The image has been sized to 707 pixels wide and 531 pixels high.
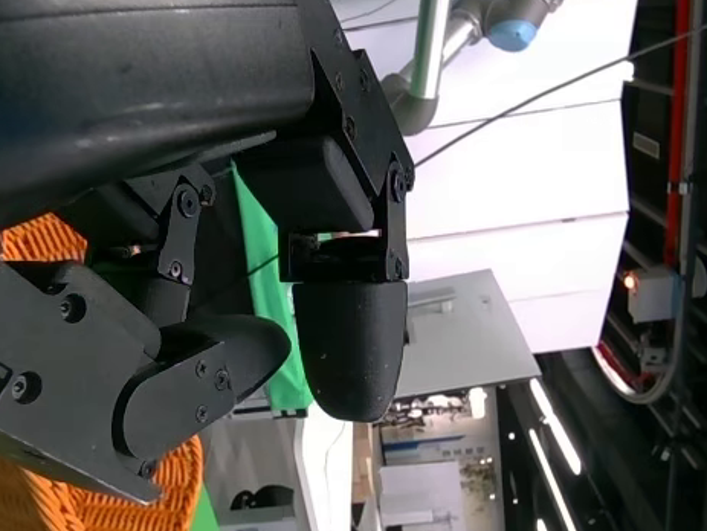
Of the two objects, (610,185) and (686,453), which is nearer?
(610,185)

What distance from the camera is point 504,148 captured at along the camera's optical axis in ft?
6.946

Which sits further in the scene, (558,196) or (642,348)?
(642,348)

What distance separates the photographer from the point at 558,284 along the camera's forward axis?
2391mm

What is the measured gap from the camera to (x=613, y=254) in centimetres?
228.3

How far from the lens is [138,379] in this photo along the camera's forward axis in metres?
0.123

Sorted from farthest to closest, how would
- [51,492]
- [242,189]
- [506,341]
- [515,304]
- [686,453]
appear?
[686,453] → [515,304] → [506,341] → [242,189] → [51,492]

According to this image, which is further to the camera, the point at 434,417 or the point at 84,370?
the point at 434,417

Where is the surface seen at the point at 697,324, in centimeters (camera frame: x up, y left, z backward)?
(-46.3, -269.9, -477.9)

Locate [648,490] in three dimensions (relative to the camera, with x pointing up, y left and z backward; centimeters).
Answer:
(-185.4, -242.2, -495.6)

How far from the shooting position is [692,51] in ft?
13.750

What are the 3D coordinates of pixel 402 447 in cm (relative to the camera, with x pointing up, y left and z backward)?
(-167.0, -44.2, -547.3)

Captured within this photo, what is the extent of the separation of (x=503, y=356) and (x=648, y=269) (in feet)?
13.262

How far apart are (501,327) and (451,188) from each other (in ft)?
2.525

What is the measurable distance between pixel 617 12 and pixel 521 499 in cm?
479.3

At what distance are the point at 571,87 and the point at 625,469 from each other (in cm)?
422.0

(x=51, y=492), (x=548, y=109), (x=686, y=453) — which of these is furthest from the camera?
(x=686, y=453)

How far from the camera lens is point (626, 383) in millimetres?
5512

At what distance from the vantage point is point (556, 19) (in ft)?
6.282

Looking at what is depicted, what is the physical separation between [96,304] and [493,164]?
2.114 meters

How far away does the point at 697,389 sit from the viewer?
4874 millimetres

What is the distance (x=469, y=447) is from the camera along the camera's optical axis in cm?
545.1

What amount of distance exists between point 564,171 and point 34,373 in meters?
2.206
